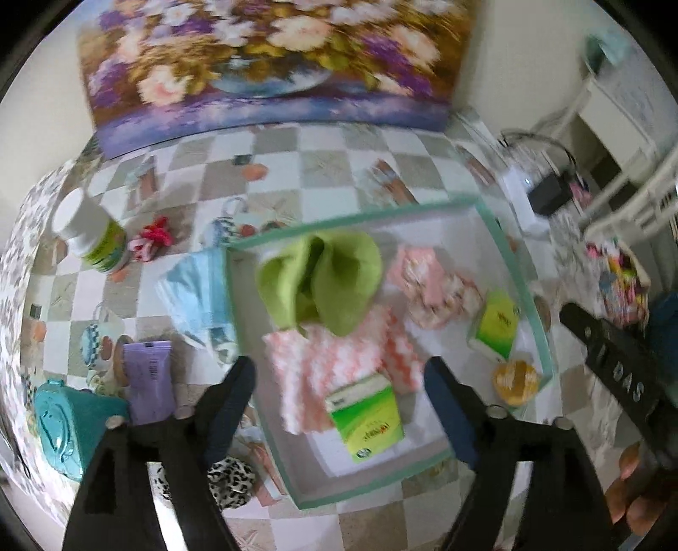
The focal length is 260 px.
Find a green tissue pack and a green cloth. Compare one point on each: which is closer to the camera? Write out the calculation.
Green tissue pack: at (363, 412), depth ≈ 16.3 cm
Green cloth: at (326, 278), depth ≈ 18.6 cm
Depths: 16.3 < 18.6
Answer: green tissue pack
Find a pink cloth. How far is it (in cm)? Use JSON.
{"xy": [314, 366], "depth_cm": 17.9}
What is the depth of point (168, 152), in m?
0.285
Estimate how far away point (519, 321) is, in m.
0.250
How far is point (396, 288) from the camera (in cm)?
24.6
